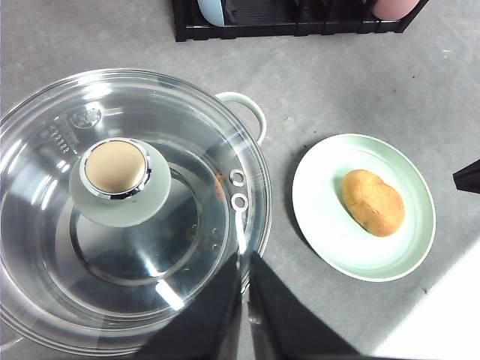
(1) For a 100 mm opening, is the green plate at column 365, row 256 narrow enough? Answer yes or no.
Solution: no
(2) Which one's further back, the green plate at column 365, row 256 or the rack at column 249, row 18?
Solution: the rack
